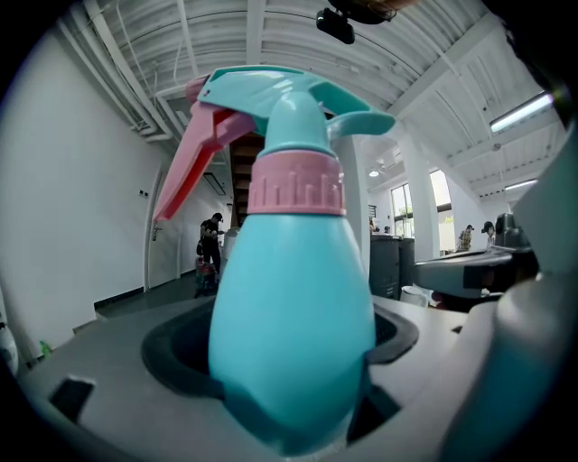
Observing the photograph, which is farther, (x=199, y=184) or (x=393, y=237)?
(x=199, y=184)

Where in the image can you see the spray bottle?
[293,297]

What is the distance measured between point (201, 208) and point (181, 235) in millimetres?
1072

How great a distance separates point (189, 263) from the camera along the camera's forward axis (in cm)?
284.1

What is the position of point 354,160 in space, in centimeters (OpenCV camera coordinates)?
(66.0, -71.8, 122.2)

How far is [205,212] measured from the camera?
11.742 ft

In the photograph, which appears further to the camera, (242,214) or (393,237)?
(242,214)

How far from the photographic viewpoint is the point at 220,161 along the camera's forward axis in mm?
2288

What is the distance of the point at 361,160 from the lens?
121.5cm

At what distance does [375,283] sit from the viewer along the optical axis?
1216 millimetres

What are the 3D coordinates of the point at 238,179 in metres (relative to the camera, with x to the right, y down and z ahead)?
(-0.819, -0.832, 2.049)

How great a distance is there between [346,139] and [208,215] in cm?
401.1

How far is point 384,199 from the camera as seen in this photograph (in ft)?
18.296

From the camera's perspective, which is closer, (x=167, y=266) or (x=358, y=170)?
(x=358, y=170)

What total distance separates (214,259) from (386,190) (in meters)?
7.516

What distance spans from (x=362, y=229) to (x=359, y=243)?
12.3 centimetres

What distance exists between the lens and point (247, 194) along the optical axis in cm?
230.7

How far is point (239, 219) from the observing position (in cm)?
264.1
